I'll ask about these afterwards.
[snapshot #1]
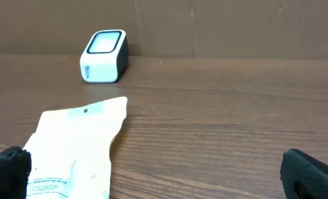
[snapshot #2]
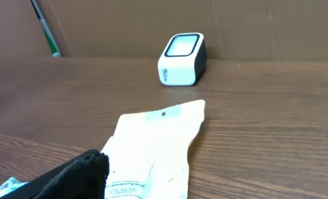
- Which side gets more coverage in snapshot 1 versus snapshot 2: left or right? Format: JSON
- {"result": "right"}
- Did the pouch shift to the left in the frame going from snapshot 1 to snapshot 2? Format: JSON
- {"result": "no"}
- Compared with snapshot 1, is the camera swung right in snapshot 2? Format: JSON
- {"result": "no"}
